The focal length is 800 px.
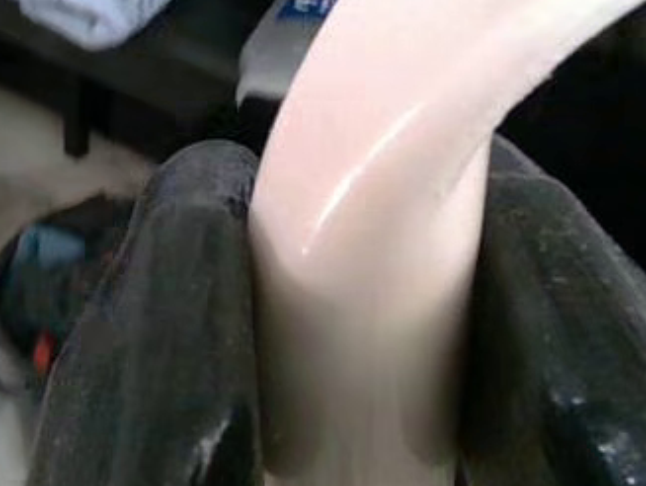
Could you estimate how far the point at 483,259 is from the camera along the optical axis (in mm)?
68

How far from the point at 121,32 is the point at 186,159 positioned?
2.241 ft

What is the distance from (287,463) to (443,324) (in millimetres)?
22

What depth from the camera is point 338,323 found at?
0.219 ft

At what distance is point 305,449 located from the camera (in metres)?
0.076

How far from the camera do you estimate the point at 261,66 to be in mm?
687

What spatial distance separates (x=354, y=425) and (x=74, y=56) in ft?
2.758

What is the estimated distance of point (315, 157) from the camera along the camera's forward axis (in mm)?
61

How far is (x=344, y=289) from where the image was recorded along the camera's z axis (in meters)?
0.064

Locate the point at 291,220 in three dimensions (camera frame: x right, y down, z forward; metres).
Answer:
(-0.003, -0.002, 0.063)

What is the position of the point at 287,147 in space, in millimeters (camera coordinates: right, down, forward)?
(-3, -8, 64)

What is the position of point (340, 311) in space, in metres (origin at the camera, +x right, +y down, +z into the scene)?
(0.001, 0.005, 0.066)

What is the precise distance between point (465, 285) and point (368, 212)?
13 mm

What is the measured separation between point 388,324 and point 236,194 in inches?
0.68

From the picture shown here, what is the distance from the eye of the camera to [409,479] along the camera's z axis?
8.1cm

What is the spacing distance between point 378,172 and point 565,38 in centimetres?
1.7

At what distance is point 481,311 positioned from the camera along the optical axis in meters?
0.068

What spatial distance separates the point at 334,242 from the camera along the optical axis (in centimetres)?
6.1
